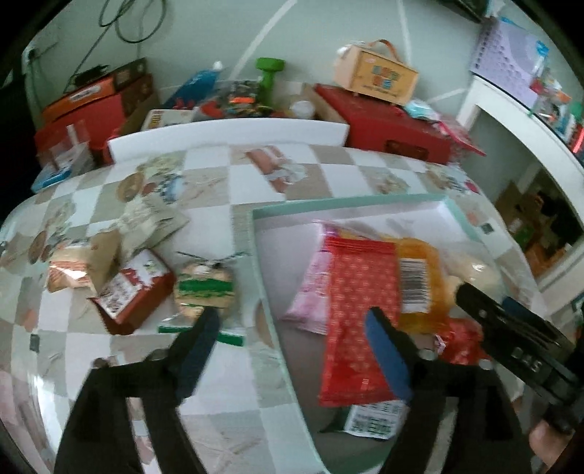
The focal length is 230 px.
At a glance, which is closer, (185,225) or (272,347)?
(272,347)

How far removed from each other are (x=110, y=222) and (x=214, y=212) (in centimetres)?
13.0

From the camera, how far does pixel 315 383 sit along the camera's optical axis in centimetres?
14.7

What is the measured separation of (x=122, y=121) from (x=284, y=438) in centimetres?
55.2

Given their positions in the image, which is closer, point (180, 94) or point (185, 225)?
point (185, 225)

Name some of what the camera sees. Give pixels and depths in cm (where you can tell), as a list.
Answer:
- small red pack (135, 288): 14.4 cm
- white board (226, 135): 30.1 cm
- orange pack (420, 281): 15.6 cm
- red crinkled bag (462, 341): 13.3 cm
- tan pack (73, 266)
- green-banded snack (204, 288): 16.1 cm

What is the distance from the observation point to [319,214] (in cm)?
23.1

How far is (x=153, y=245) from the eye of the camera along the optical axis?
191mm

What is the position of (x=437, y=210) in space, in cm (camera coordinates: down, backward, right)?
(-6.3, -29.0, 22.7)

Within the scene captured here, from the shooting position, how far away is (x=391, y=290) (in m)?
0.15

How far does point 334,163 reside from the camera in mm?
304

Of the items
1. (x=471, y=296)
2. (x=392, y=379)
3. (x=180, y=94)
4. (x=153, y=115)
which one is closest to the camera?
(x=392, y=379)

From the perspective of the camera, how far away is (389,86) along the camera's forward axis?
0.44m

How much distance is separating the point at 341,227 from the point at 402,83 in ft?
1.84

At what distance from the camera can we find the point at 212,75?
379 mm

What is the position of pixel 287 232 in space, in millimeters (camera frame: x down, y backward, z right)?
(-18, -224, -3)

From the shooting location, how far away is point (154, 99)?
400mm

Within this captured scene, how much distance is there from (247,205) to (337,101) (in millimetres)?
374
